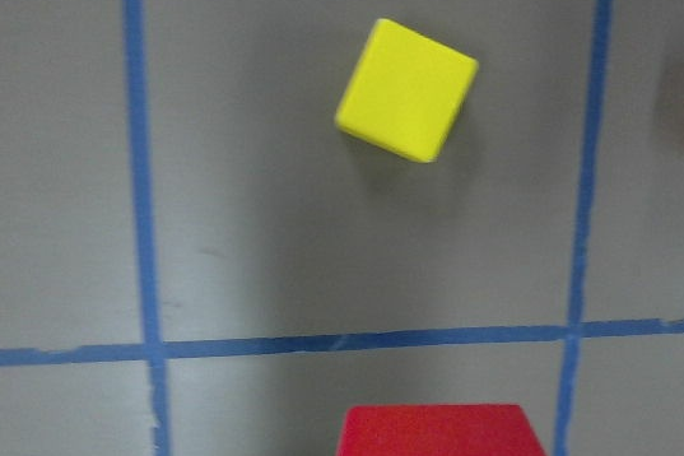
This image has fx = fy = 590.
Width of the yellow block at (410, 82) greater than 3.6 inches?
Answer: no
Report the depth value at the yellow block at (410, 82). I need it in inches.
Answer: 10.4 inches
